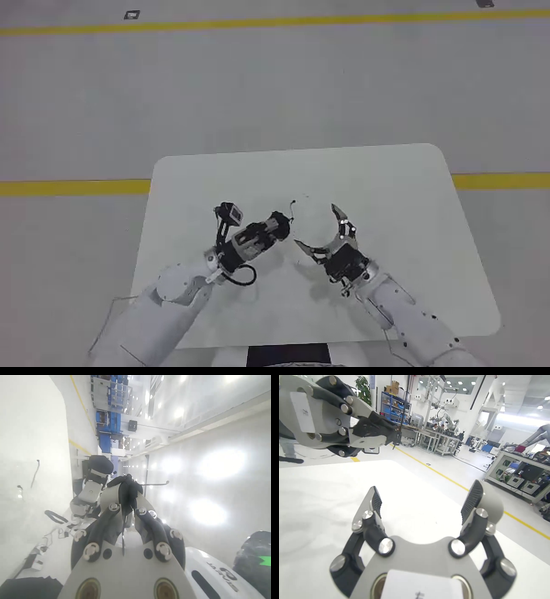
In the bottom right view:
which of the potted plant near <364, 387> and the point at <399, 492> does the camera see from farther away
the potted plant near <364, 387>
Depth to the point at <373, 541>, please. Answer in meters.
0.06 m
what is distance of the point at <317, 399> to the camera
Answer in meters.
0.10 m
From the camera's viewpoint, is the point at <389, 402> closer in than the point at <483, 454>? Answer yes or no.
yes
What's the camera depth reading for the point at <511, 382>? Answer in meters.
4.20 m
